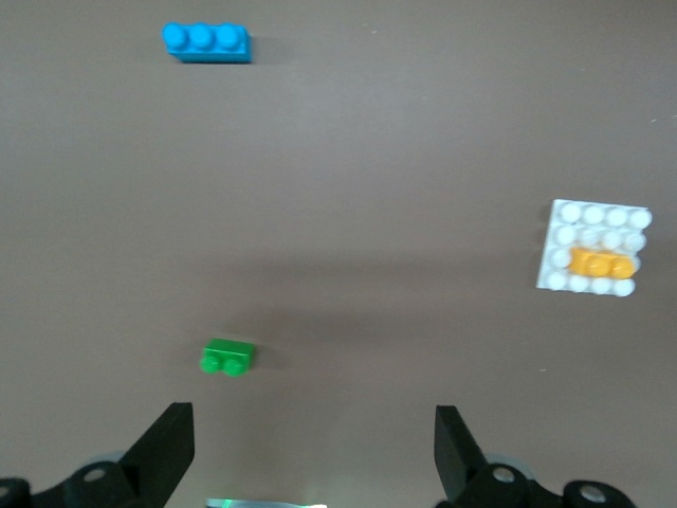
To slide the yellow block at pixel (604, 262) toward the green brick at pixel (229, 357), which way do I push it, right or left, from the camera's view?
Options: right | left
Answer:
left
Suppose a toss meant for the blue brick at pixel (208, 41) hit the yellow block at pixel (604, 262) instead. Did it go wide to the right or left of the target, as seen by the camera?
Options: right | left
Answer:
right
